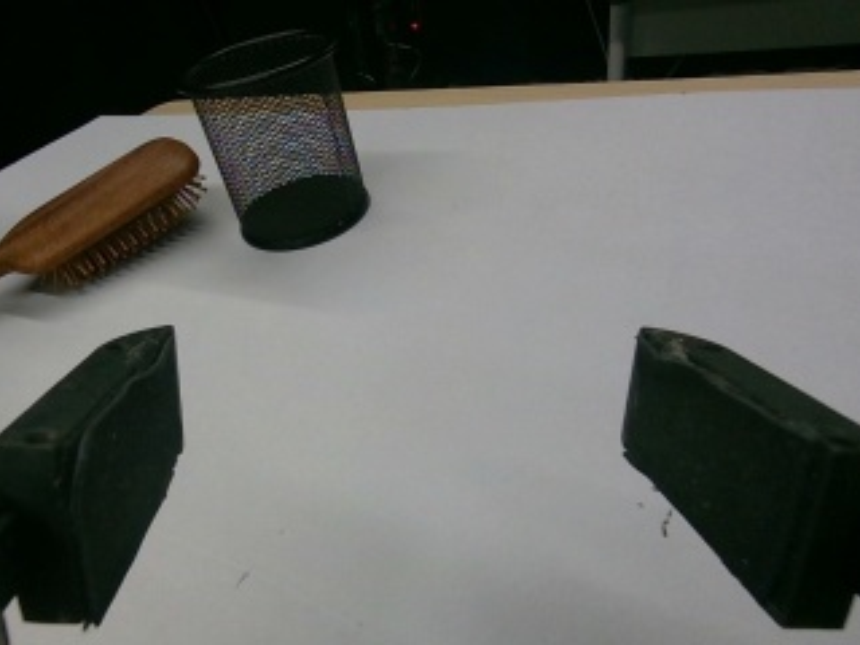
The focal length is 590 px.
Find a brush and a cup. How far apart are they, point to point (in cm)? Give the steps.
Brush: pixel (49, 235), depth ≈ 33.9 cm
Cup: pixel (280, 133), depth ≈ 29.7 cm
Difference across the image ≈ 14.7 cm
Depth difference = 33.9 − 29.7 = 4.2 cm
Straight-line distance = √(difference across the image² + depth difference²) = √(14.7² + 4.2²) = 15.3 cm
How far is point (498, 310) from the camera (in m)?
0.26
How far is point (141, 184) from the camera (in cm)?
35.5
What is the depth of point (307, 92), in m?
0.29
